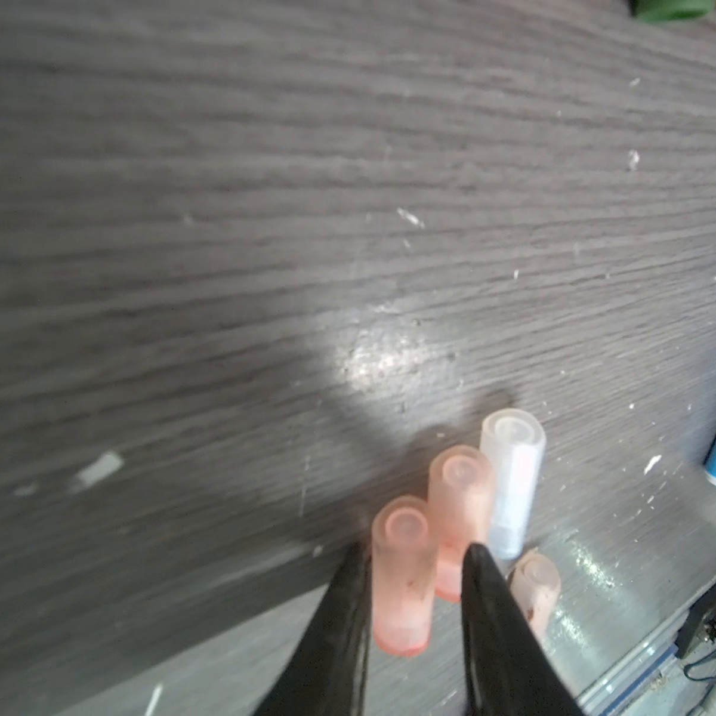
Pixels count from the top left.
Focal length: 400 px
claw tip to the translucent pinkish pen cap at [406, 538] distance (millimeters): 11
